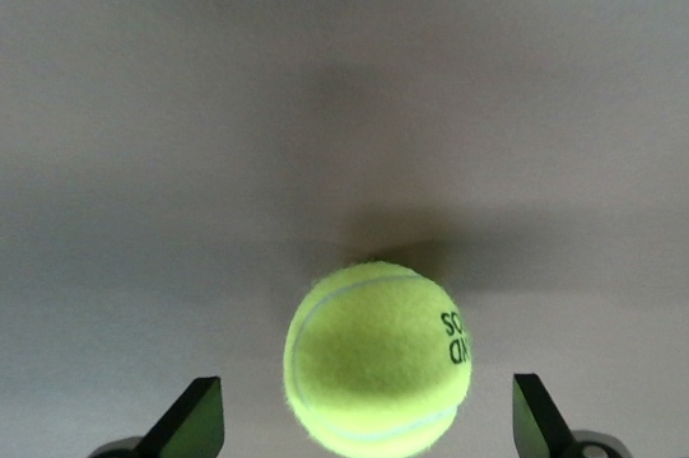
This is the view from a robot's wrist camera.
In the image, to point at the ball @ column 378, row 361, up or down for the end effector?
Up from the camera's view.
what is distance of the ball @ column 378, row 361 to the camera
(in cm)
Looks like 15.0cm.
